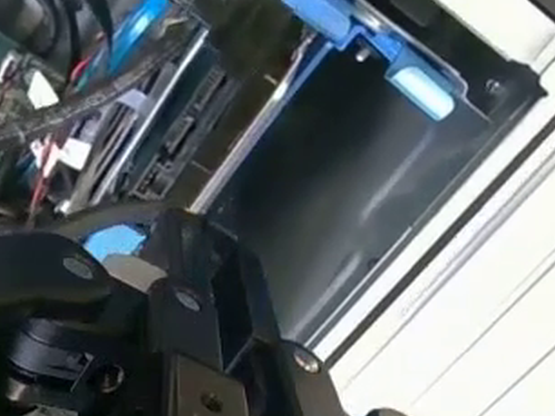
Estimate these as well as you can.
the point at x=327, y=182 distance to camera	25.3 cm
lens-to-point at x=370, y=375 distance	39.4 cm
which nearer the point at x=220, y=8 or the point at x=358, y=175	The point at x=220, y=8
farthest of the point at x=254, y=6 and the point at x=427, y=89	The point at x=427, y=89
